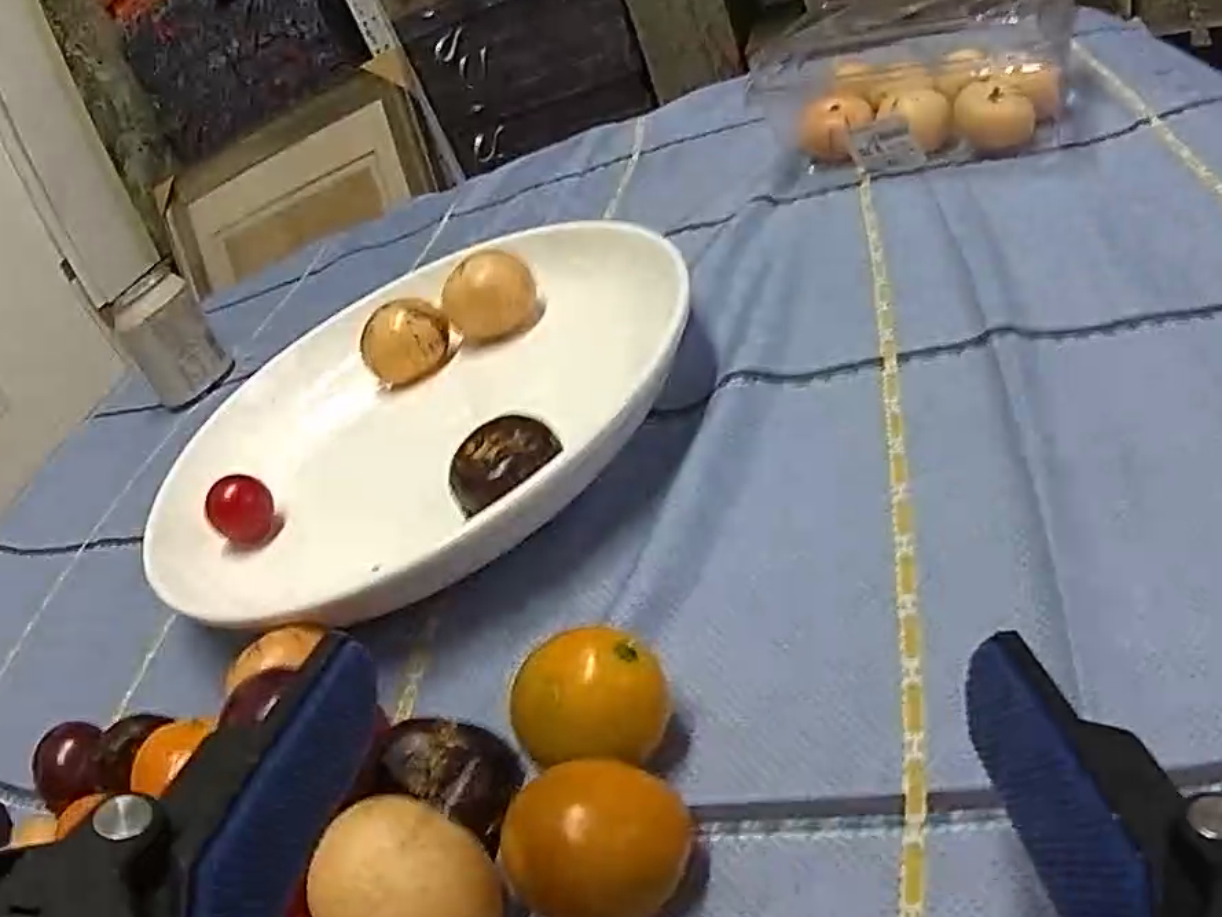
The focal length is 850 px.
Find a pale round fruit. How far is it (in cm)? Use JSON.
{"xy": [487, 301], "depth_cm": 39.0}
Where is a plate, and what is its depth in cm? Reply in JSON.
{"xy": [349, 455], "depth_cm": 36.8}
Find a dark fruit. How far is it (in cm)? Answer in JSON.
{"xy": [66, 748], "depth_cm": 22.0}
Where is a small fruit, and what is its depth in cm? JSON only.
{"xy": [586, 692], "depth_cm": 18.0}
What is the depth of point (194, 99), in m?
1.499
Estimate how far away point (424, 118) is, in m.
1.388
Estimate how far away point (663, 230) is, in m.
0.455
